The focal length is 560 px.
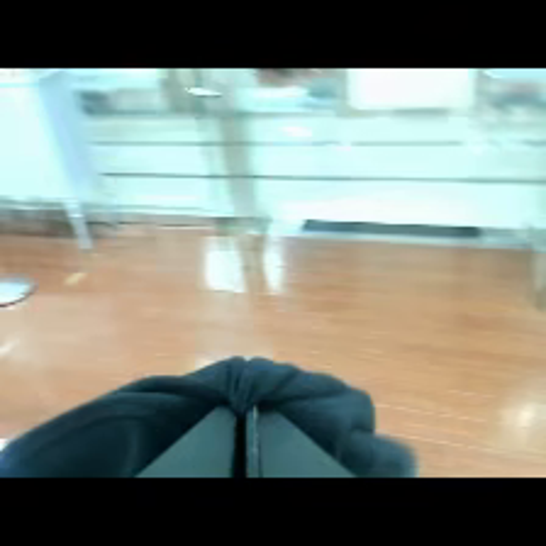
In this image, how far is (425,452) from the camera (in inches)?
53.36

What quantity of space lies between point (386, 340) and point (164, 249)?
44.63 inches

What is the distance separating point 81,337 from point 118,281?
38.0cm

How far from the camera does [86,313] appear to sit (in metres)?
2.139

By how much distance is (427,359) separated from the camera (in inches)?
65.45

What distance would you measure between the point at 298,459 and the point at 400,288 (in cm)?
193.1

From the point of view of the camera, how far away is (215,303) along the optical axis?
209.9 centimetres

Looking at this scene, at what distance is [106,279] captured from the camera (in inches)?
92.11

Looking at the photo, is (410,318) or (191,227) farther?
(191,227)

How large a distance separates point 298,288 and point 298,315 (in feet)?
0.534

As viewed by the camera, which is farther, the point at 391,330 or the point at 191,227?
the point at 191,227

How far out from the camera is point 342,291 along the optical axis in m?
2.018

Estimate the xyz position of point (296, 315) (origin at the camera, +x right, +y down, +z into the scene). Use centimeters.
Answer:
(20.7, 4.1, 194.6)

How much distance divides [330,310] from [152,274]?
801 millimetres

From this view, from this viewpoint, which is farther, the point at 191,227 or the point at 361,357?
the point at 191,227

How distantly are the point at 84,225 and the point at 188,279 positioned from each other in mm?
720

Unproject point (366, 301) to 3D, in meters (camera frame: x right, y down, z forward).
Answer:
(0.454, -0.010, 1.951)

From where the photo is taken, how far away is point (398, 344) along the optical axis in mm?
1735

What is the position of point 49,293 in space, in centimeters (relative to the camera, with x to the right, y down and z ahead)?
(-76.3, -4.1, 228.5)

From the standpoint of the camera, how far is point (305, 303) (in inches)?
78.44

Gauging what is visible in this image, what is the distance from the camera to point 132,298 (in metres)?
2.191
